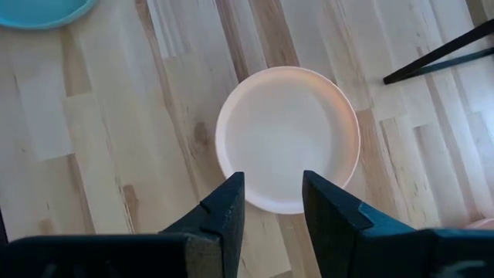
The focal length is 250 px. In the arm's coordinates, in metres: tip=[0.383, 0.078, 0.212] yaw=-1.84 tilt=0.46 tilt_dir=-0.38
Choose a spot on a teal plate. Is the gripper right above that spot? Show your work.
Teal plate: at (25, 14)
Going straight down, the gripper lands at: (249, 170)
Error right in the picture ~ -0.282 m
Error up in the picture ~ 0.190 m
Picture right, in the arm's axes = (cos(yaw), sin(yaw)) = (cos(-1.84), sin(-1.84)) = (-0.266, -0.964)
Picture up, in the arm's axes = (-sin(yaw), cos(yaw)) = (0.964, -0.266)
Move = error right * picture right + error up * picture up = -0.282 * (-0.266, -0.964) + 0.190 * (0.964, -0.266) = (0.258, 0.221) m
Goal = tip + move = (0.383, 0.078) + (0.258, 0.221) = (0.641, 0.299) m
Distance to move = sqrt(0.258**2 + 0.221**2) = 0.340 m
Lined up (within 0.02 m)? 0.340 >= 0.02, so no
